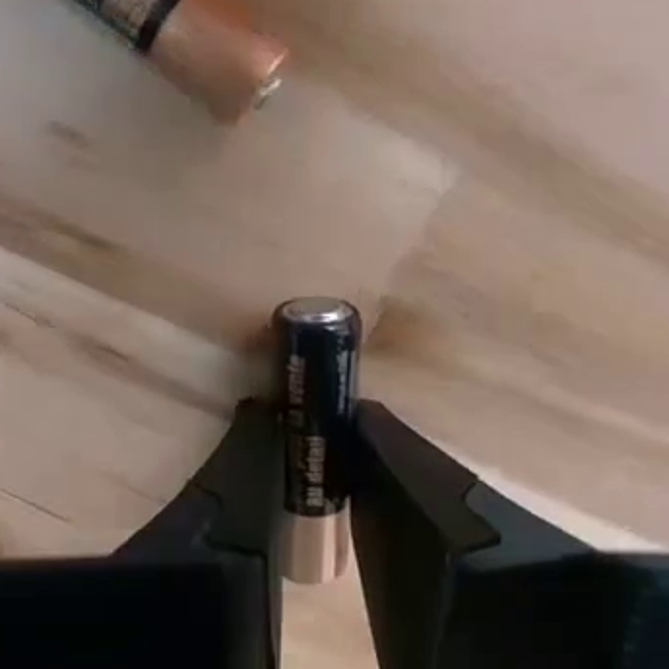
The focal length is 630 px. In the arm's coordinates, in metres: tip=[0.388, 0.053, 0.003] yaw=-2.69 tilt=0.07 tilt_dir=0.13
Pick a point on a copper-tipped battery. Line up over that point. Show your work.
Copper-tipped battery: pixel (318, 328)
Where the gripper would land: (317, 402)
Gap right in the image ≈ -0.001 m
Gap up in the image ≈ 0.021 m
Image right, in the arm's axes = (cos(yaw), sin(yaw)) = (cos(-2.69), sin(-2.69)) = (-0.900, -0.436)
Image up, in the arm's axes = (-sin(yaw), cos(yaw)) = (0.436, -0.900)
Move = gap right × image right + gap up × image up = -0.001 × (-0.900, -0.436) + 0.021 × (0.436, -0.900) = (0.010, -0.018) m
New position = tip + move = (0.388, 0.053) + (0.010, -0.018) = (0.398, 0.035) m
Distance to move = √(0.010² + (-0.018)²) = 0.021 m
Lined up before the move (within 0.02 m)? 0.021 ≥ 0.02, so no
